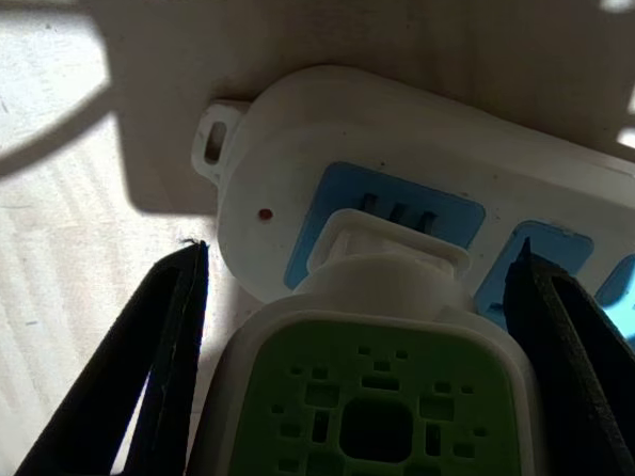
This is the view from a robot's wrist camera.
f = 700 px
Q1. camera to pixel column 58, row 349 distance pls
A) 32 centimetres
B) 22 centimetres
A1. B

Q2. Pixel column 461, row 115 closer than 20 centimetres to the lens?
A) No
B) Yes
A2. B

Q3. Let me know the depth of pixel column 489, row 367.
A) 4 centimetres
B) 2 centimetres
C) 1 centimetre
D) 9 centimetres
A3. D

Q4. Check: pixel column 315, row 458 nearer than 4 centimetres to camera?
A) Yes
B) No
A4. B

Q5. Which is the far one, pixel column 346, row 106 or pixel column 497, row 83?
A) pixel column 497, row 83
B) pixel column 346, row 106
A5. A

